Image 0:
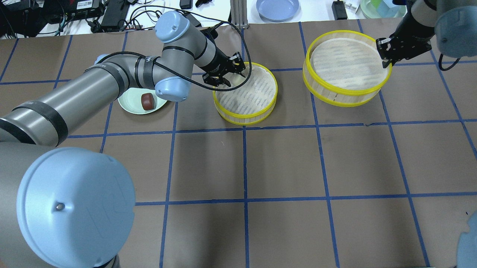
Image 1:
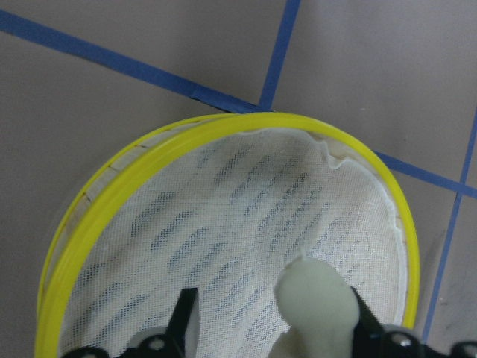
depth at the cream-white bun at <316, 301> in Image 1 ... 14.0 cm
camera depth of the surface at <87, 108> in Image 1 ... 18.7 cm
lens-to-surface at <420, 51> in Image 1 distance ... 30.2 cm
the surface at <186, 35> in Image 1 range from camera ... 20.8 cm
